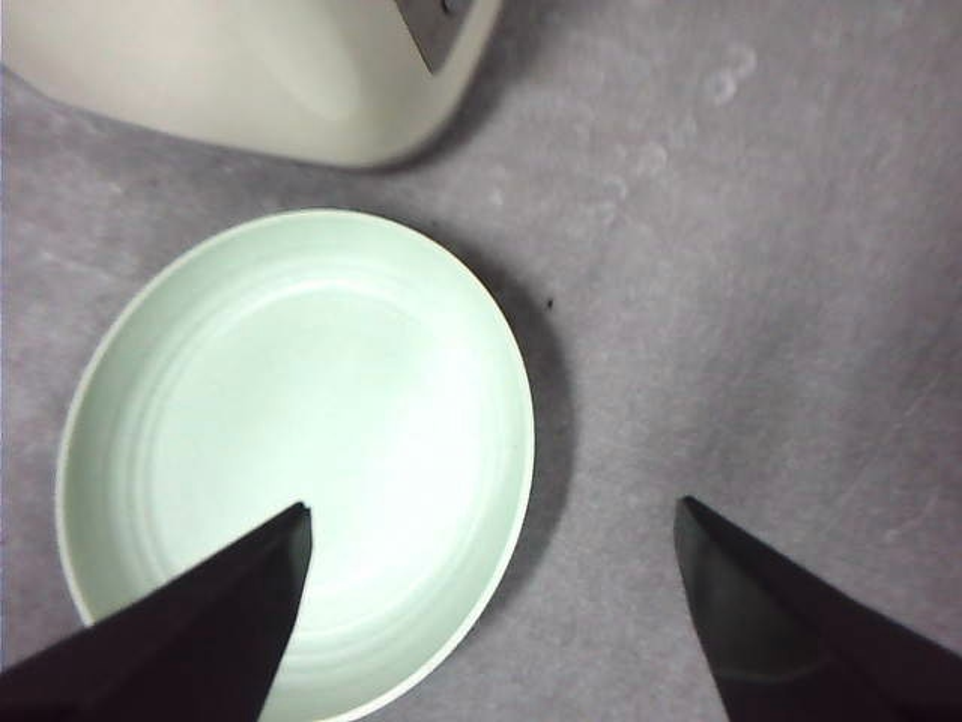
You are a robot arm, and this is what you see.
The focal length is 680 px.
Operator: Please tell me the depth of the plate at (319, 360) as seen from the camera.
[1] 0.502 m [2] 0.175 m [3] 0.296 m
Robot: 3
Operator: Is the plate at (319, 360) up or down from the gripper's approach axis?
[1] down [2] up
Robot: 1
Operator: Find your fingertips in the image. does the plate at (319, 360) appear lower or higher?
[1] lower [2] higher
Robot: 2
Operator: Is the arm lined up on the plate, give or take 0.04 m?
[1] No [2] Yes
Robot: 1
